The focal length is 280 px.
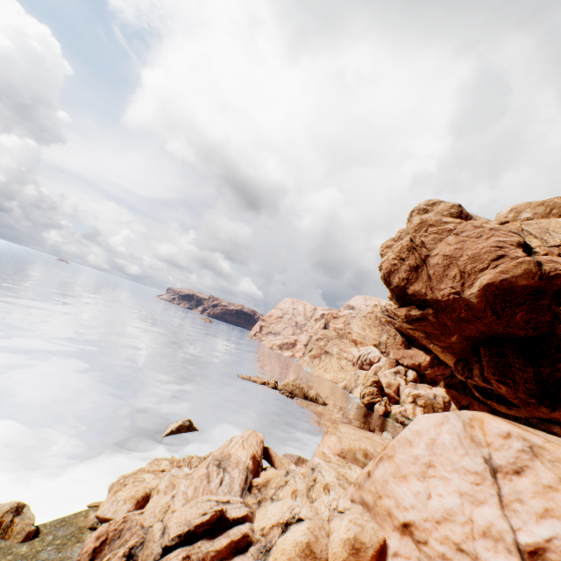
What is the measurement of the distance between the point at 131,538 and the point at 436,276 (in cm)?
3658

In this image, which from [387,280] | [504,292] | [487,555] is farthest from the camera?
[387,280]

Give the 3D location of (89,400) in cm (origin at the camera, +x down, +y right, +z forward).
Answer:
(1065, -1697, 2497)

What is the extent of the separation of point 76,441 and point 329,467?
1777cm

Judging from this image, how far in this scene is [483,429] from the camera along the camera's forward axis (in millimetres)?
8492

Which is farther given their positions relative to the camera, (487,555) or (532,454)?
(532,454)

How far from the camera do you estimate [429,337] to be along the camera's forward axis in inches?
1585

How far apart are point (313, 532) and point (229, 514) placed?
9.56ft

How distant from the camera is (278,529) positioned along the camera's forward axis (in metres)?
9.54

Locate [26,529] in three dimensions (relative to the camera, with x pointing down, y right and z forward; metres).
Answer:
(10.22, -10.40, 11.50)

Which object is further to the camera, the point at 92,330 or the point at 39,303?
the point at 39,303

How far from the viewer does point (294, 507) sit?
396 inches

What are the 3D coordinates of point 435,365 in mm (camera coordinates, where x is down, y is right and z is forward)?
(21279, 38920, 70562)

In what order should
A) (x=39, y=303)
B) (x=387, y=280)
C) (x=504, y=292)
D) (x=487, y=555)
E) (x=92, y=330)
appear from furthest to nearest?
(x=39, y=303), (x=92, y=330), (x=387, y=280), (x=504, y=292), (x=487, y=555)

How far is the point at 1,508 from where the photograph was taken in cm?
1178

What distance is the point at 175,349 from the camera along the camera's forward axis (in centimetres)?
5744

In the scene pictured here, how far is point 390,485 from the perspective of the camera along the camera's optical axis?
8.64m

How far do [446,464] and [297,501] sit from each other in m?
5.41

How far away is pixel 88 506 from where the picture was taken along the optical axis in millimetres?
14141

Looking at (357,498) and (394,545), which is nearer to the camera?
(394,545)

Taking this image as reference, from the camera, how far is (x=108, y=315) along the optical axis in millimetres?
71125

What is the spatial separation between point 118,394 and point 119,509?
18399 millimetres

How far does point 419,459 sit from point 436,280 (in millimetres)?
30964
